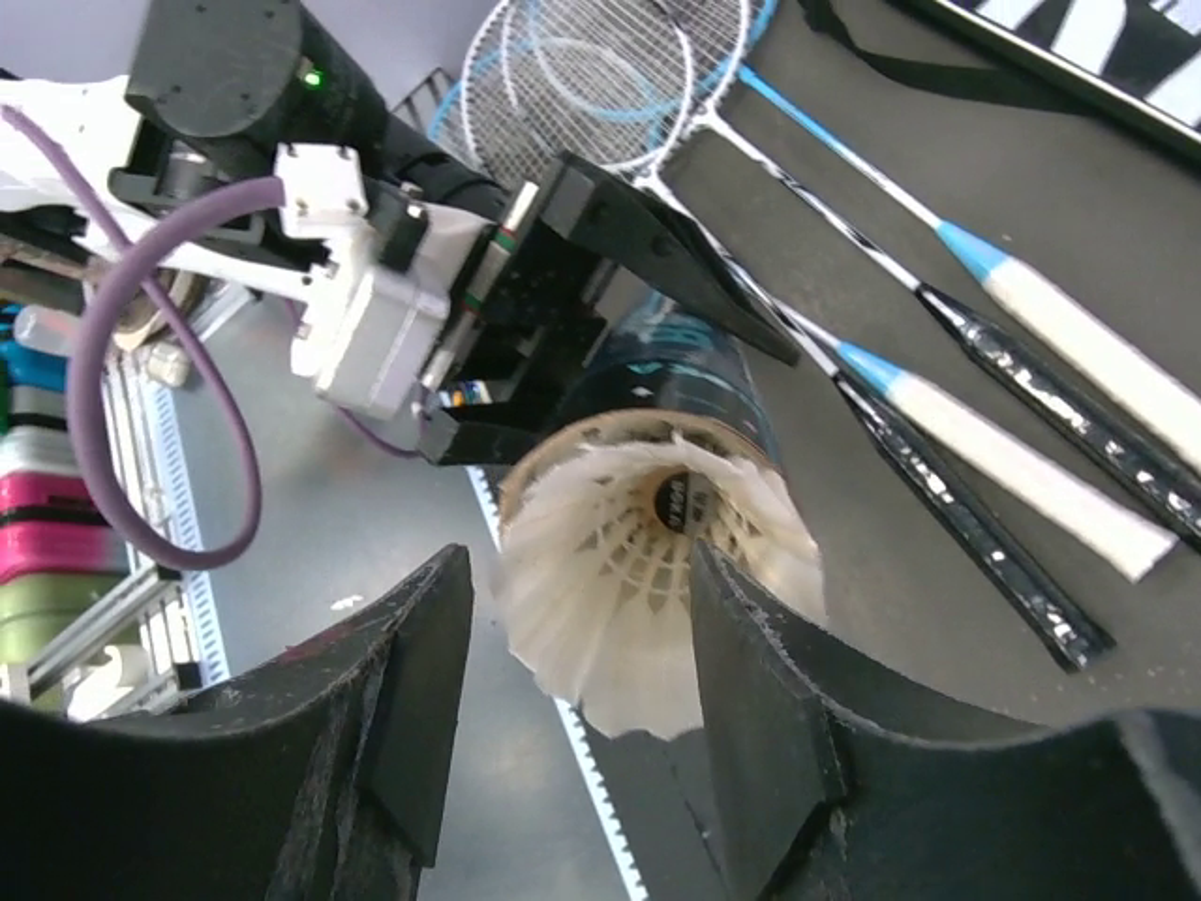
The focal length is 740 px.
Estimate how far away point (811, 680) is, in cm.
8.1
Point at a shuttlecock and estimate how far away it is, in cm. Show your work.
Position in the image: (631, 603)
Opposite edges: (526, 665), (768, 460)
Apparent size = √((768 - 526)² + (665 - 460)²) = 317 px
Physical size ≈ 6.9 cm
Distance from the camera = focal length × physical size / apparent size = 740 × 6.9 / 317 = 16.1 cm
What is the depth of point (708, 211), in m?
0.546
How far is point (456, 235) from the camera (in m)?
0.232
